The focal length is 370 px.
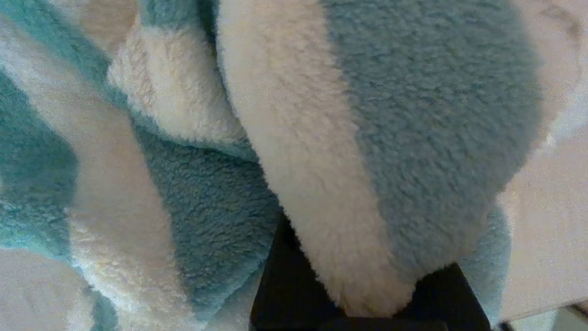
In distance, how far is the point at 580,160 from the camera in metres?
0.186

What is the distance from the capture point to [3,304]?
0.488 feet

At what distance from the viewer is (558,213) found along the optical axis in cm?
19.1

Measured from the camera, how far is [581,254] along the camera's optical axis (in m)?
0.201

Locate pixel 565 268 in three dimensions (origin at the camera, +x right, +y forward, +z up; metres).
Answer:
(0.153, 0.202, -0.058)

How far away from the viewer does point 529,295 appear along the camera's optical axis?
202 mm

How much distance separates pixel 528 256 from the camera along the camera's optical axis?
7.62 inches

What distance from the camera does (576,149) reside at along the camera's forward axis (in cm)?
18.4

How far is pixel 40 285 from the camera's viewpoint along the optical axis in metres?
0.151

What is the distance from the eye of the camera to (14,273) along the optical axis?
0.482 ft
